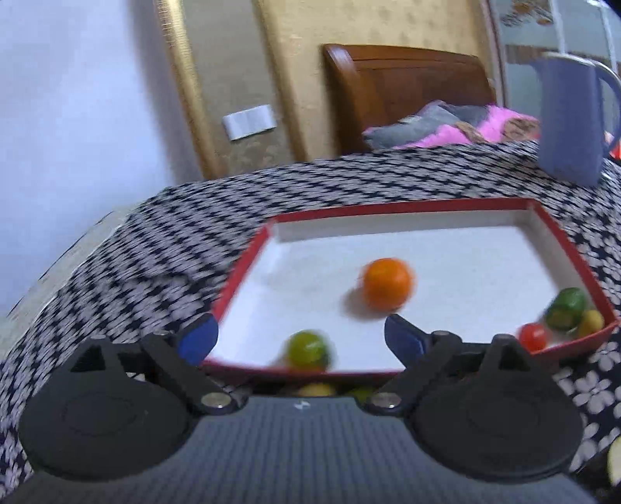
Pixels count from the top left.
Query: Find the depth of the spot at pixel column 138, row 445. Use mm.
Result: Roughly 42 mm from the viewpoint.
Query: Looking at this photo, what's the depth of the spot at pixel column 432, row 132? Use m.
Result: About 1.051 m from the camera.
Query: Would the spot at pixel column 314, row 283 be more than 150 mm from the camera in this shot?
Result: yes
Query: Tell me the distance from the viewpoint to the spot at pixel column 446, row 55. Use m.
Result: That's 1.449 m.
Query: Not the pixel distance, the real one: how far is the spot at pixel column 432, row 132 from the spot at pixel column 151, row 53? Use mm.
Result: About 1121 mm apart.
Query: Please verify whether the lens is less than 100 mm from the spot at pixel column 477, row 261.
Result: no
